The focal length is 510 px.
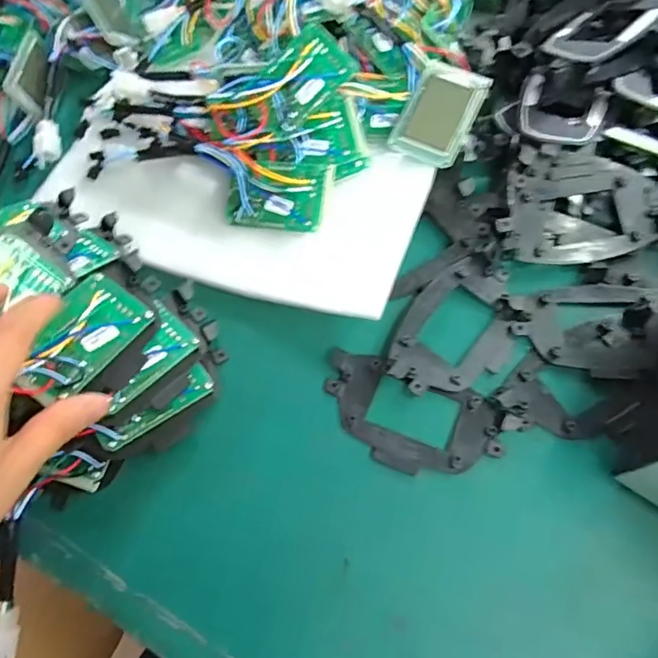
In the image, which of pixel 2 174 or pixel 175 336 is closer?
pixel 175 336

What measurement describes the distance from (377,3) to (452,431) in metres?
0.350

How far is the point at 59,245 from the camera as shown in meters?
0.327

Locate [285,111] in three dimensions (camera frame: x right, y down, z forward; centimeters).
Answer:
(-3.2, -15.9, 37.5)

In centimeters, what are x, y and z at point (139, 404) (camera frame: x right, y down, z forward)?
(-11.9, 4.7, 31.6)

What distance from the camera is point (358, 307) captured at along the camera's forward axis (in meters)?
0.341

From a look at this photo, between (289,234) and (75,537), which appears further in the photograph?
(289,234)

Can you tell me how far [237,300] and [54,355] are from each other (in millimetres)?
126

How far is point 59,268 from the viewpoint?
0.328 metres

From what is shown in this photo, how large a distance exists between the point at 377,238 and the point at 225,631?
0.871 ft

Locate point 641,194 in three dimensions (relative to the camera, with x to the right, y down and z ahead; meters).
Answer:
(0.222, -0.096, 0.377)

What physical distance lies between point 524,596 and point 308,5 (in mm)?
485

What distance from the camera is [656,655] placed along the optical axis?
0.285m

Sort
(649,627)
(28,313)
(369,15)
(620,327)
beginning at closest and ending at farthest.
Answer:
(28,313) → (649,627) → (620,327) → (369,15)

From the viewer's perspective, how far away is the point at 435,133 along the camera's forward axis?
1.397 feet

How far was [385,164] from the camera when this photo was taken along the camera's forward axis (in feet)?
1.300

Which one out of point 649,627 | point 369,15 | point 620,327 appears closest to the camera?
point 649,627

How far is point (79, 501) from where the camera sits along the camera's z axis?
12.42 inches

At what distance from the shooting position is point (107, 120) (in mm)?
421

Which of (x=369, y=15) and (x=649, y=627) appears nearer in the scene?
(x=649, y=627)

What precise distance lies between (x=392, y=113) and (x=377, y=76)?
0.126 feet

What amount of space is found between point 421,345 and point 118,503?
0.218 meters

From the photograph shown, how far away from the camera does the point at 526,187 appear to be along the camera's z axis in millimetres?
378
